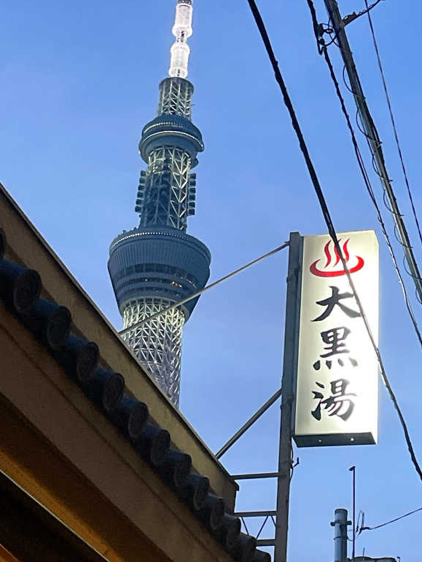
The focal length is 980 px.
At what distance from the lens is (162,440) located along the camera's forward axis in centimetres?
906

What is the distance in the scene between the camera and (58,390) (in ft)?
25.3

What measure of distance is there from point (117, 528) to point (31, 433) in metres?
1.66

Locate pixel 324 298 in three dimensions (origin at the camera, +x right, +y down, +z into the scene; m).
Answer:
(1.51, 0.23, 12.97)

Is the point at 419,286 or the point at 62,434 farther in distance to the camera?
the point at 419,286

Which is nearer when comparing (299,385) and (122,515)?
(122,515)

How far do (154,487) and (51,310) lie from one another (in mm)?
2351

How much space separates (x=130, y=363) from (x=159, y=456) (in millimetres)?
1606

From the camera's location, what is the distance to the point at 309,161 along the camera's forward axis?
6963 mm

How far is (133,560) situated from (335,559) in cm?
870

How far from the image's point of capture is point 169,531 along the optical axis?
9.23 m

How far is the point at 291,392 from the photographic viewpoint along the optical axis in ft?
40.5

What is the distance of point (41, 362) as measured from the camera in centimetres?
750

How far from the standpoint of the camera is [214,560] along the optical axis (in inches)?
401

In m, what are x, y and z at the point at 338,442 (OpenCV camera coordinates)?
(1.59, 2.02, 12.16)

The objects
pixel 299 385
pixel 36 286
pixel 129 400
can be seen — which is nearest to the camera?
pixel 36 286

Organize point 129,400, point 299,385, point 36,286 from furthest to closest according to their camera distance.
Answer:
point 299,385 → point 129,400 → point 36,286

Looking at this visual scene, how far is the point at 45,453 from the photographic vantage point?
756cm

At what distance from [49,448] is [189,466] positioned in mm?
2359

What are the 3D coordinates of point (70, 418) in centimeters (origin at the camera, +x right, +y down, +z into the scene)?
(-111, 109, 780)

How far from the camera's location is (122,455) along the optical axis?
335 inches

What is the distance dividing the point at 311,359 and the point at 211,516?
3.21m
